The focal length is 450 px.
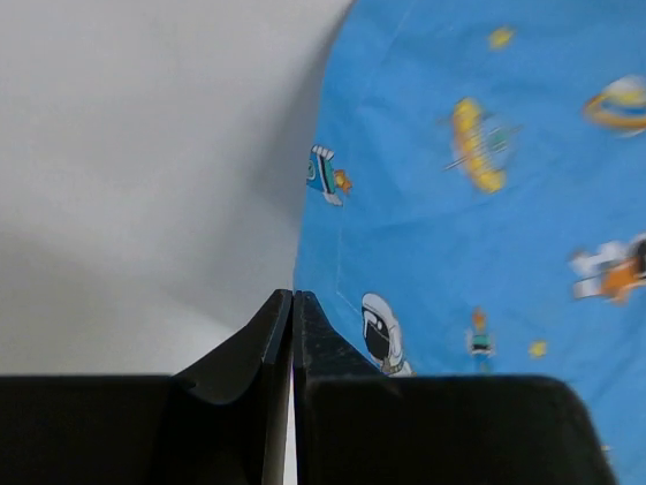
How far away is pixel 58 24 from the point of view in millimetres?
222

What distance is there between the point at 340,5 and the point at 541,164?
154mm

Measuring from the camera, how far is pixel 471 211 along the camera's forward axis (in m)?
0.273

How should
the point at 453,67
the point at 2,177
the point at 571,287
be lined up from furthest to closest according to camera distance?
the point at 571,287 → the point at 453,67 → the point at 2,177

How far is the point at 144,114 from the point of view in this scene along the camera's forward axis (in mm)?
233

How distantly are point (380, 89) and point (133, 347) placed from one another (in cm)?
19.8

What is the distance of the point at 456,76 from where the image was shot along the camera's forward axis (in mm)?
267

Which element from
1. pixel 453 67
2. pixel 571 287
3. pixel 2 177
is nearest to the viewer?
pixel 2 177

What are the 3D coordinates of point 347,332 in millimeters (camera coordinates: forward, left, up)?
(260, -14, -52)

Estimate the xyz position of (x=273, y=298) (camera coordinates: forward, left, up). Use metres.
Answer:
(0.132, 0.015, -0.017)

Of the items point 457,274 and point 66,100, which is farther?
point 457,274

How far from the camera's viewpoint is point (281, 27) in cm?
24.6

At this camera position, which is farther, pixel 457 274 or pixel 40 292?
pixel 457 274

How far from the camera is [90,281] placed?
23.2 cm

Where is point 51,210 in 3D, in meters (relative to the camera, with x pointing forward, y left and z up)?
(0.226, 0.140, 0.017)

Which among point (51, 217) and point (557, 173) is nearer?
point (51, 217)

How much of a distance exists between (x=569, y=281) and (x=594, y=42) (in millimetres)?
152

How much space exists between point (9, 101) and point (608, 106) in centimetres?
34.6

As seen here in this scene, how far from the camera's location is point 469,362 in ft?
0.913

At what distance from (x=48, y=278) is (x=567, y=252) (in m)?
0.304

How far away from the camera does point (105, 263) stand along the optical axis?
23.3 centimetres

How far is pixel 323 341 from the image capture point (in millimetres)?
97

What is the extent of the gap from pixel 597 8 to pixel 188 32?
0.822 feet
